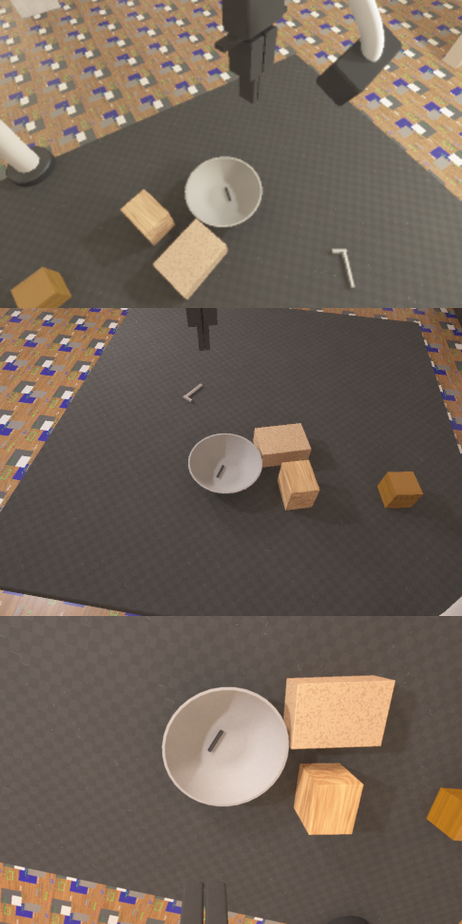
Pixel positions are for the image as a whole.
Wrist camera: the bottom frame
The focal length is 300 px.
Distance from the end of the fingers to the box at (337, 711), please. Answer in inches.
10.8 in
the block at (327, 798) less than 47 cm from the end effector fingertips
yes
